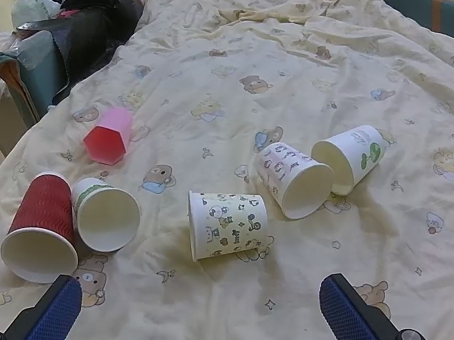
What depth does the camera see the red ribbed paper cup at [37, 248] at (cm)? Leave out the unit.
26.3
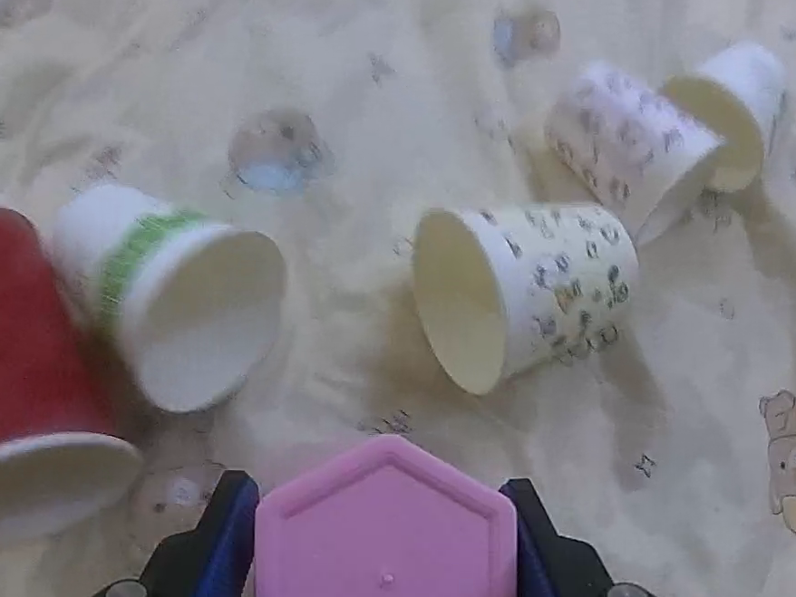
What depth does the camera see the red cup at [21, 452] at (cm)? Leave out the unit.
13.2
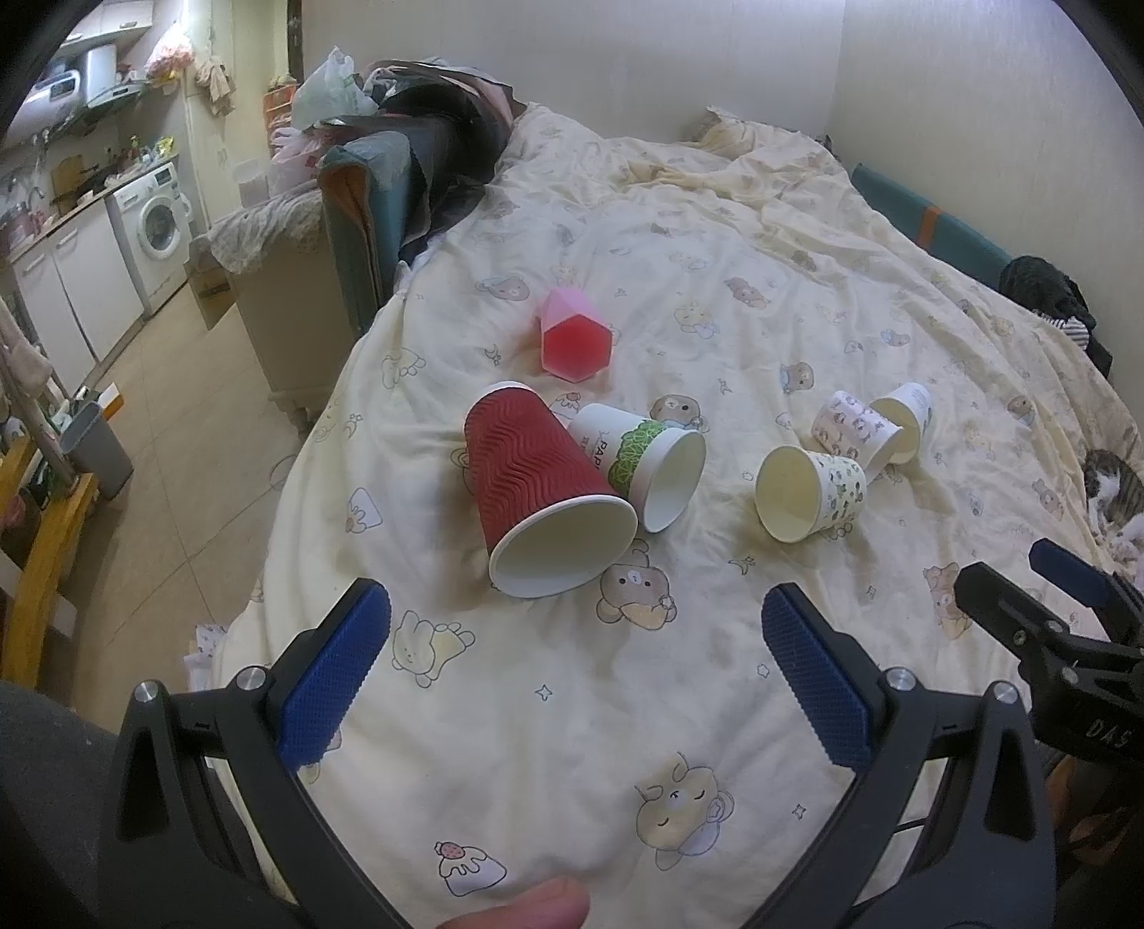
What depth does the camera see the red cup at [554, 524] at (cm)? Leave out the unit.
22.0
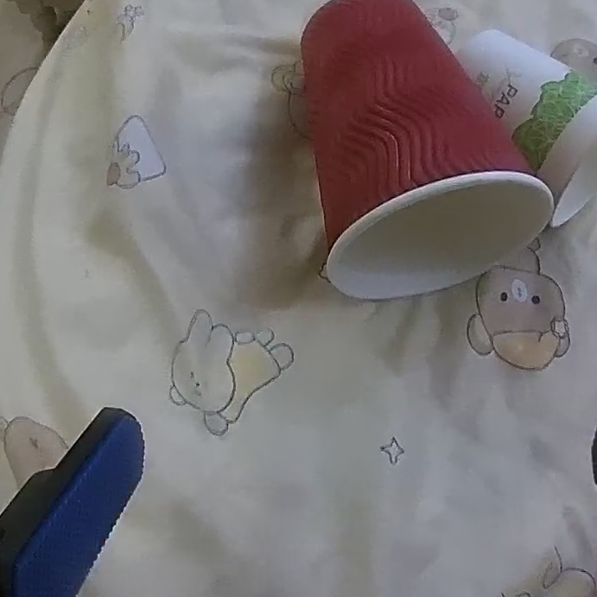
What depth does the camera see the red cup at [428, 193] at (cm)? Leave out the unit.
15.6
